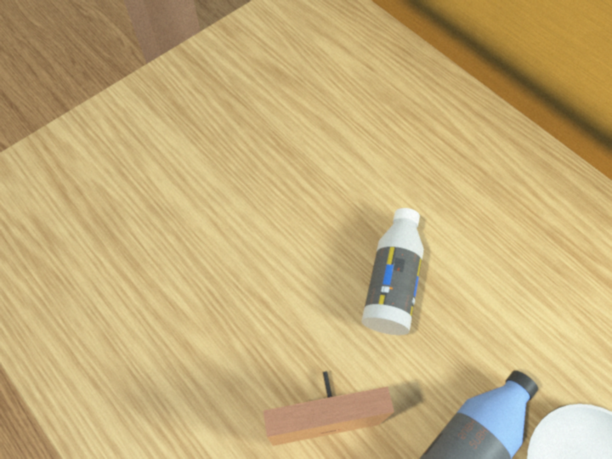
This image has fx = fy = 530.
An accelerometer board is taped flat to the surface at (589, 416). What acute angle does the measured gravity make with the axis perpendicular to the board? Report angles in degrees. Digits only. 49
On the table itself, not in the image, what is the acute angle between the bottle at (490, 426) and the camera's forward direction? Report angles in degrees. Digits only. 44
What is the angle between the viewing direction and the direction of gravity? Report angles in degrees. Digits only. 26
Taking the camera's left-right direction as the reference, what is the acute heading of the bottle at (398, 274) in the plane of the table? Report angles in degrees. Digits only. 76
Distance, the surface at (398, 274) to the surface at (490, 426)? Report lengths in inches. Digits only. 6.9
